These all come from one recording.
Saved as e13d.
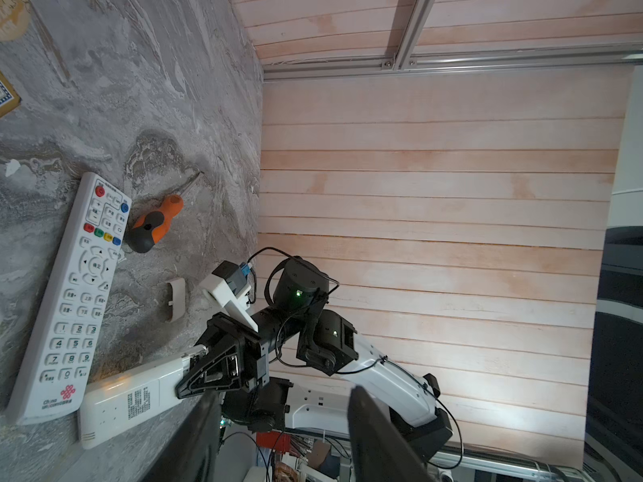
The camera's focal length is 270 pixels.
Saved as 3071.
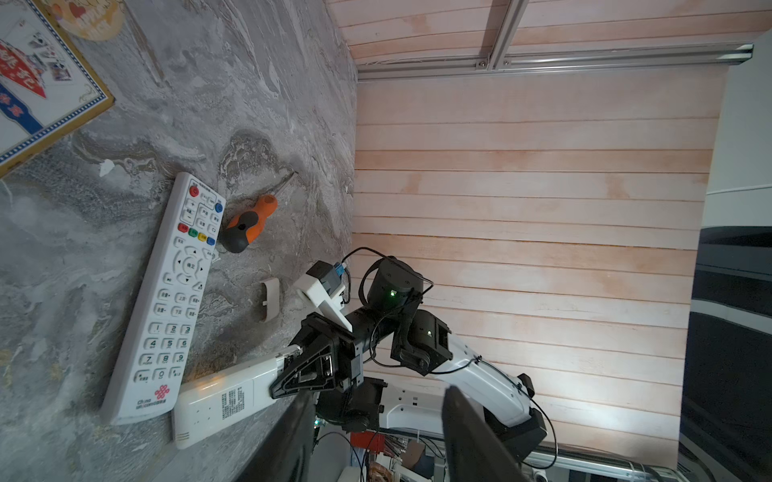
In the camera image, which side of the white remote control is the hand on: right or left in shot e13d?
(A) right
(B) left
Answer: A
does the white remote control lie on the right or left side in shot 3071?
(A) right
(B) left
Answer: B
